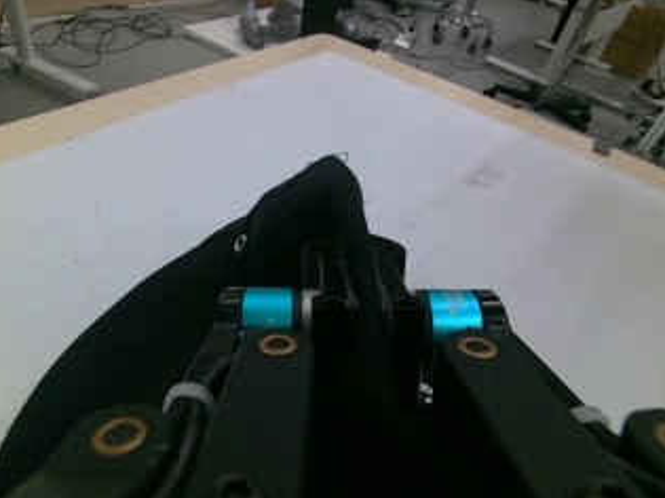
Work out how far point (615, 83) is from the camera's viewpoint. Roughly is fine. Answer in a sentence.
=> Relative to the camera, point (615, 83) sits at a depth of 2841 mm.
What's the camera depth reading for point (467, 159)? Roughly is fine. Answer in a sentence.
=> In camera coordinates, point (467, 159) has a depth of 487 mm.
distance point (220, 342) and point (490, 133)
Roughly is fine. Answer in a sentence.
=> The Euclidean distance from point (220, 342) to point (490, 133) measures 528 mm.
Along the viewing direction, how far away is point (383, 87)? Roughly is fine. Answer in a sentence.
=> Point (383, 87) sits 592 mm from the camera.
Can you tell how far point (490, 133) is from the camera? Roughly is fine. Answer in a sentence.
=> The range from the camera to point (490, 133) is 544 mm.
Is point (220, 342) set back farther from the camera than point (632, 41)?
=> Nope
